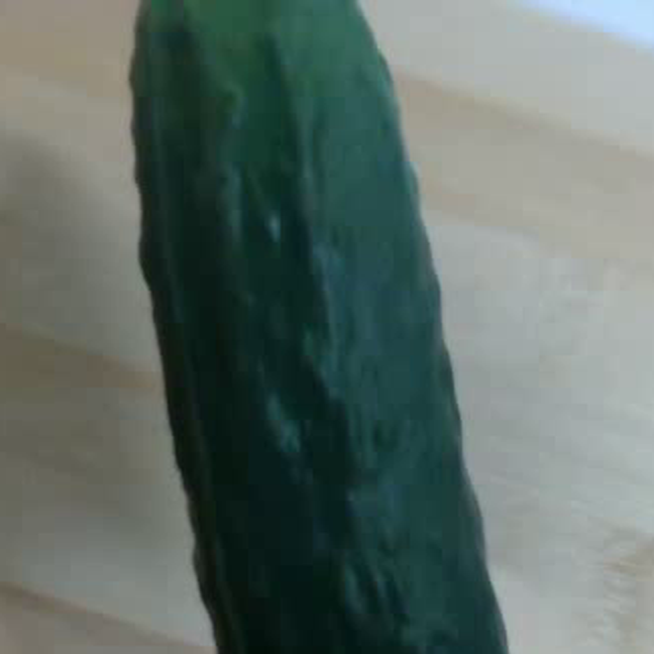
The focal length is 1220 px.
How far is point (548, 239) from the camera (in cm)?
24.0
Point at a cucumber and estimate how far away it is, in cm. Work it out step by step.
Location: (285, 251)
Edge pixels: (182, 472), (458, 420)
Size in the image = √((458 - 182)² + (472 - 420)²) = 281 px
Actual size ≈ 3.5 cm
Distance from the camera = focal length × actual size / size in the image = 1220 × 3.5 / 281 = 15.2 cm
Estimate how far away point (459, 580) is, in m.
0.15
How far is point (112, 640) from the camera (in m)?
0.23
